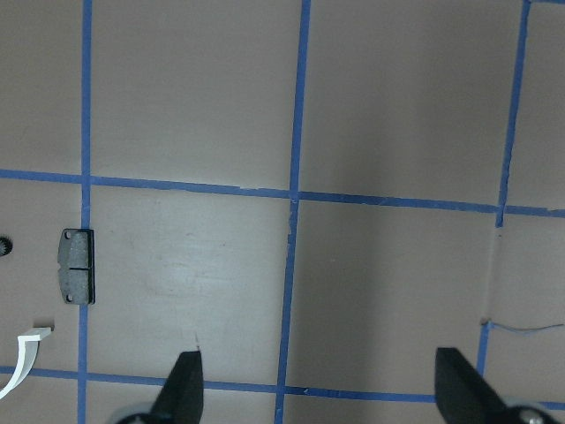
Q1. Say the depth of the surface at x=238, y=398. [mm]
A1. 499 mm

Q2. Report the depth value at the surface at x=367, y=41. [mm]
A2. 454 mm

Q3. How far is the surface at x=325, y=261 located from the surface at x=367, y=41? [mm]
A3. 252 mm

